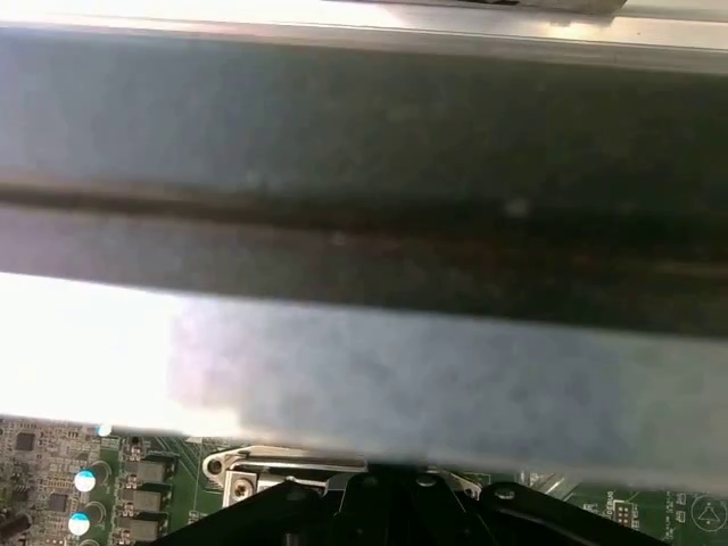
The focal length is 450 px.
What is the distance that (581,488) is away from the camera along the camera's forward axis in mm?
162

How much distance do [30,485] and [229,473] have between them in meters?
0.08

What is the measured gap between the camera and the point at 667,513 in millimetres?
161

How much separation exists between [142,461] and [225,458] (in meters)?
0.03

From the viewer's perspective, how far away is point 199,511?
0.551 ft

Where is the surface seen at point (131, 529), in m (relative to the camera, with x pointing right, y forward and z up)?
(-0.084, 0.162, -0.091)

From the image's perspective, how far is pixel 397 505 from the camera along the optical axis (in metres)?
0.11

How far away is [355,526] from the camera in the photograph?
0.293 ft

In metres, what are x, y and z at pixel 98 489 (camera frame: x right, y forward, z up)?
(-0.101, 0.170, -0.080)

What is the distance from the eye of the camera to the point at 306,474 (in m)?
0.16

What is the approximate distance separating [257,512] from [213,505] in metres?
0.09

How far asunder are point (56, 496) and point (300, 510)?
13.0cm

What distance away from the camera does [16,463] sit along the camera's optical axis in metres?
0.17

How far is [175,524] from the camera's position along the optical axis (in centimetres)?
16.7

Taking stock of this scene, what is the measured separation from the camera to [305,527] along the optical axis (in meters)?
0.10

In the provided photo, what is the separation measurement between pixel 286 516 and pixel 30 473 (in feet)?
0.46

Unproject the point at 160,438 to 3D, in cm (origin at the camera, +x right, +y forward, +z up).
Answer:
(-7.7, 17.0, -6.1)

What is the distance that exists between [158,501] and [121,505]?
1.9 centimetres
